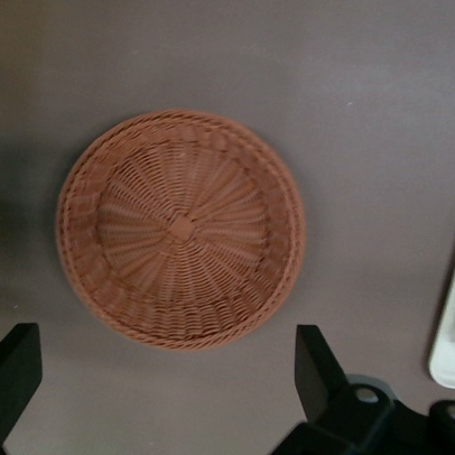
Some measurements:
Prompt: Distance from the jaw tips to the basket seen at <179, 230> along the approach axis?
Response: roughly 38.4 centimeters

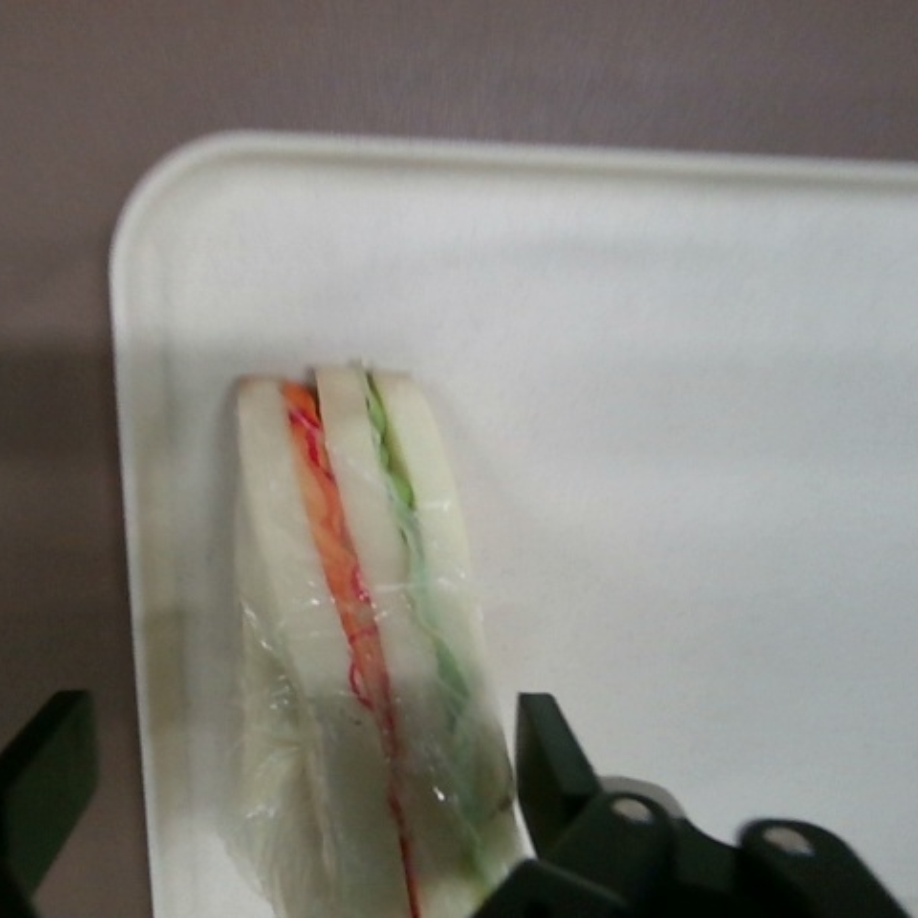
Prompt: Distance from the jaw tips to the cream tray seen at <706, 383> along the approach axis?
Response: roughly 5.9 centimeters

